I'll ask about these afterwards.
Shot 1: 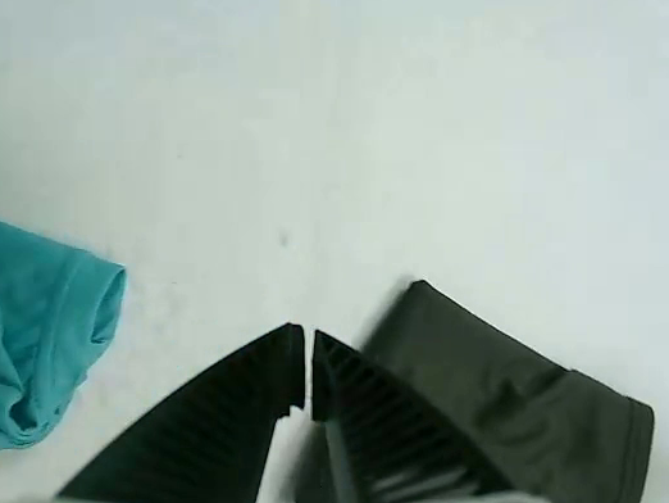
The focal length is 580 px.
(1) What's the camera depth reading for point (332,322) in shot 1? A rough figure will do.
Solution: 33 cm
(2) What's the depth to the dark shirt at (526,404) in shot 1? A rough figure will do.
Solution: 32 cm
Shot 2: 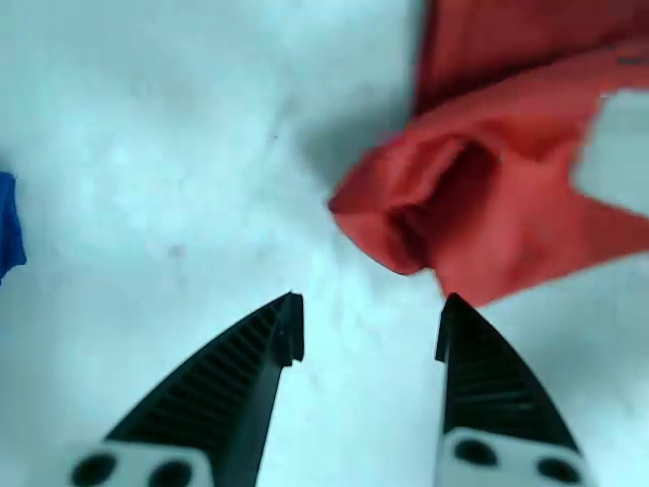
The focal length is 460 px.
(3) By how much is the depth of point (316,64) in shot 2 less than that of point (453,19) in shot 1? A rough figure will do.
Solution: 22 cm
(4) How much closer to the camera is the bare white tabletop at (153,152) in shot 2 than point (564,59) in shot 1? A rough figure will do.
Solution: 22 cm
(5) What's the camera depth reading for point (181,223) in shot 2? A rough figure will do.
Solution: 19 cm
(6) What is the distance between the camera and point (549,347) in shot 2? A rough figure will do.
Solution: 22 cm
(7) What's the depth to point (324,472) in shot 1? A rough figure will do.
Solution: 30 cm
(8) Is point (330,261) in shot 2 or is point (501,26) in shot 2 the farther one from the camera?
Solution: Point (330,261) in shot 2
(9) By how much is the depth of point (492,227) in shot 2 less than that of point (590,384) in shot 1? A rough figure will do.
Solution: 15 cm
